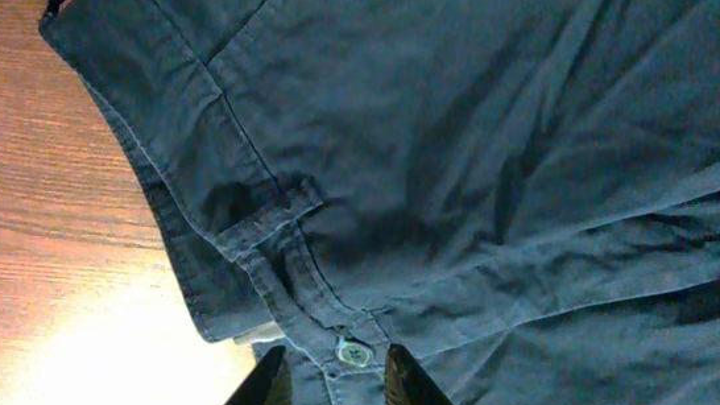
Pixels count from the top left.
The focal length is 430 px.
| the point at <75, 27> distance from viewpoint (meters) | 0.178 |
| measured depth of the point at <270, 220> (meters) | 0.184 |
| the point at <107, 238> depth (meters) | 0.209 |
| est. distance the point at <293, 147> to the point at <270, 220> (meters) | 0.034 |
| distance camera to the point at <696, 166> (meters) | 0.181 |
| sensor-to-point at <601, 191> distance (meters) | 0.183 |
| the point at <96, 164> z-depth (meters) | 0.201 |
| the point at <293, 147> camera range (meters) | 0.189 |
